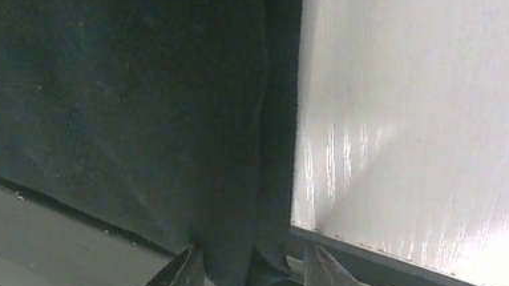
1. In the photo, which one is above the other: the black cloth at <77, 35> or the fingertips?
the black cloth at <77, 35>
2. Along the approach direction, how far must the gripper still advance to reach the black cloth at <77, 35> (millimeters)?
34 millimeters
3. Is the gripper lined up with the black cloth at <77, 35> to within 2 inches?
no
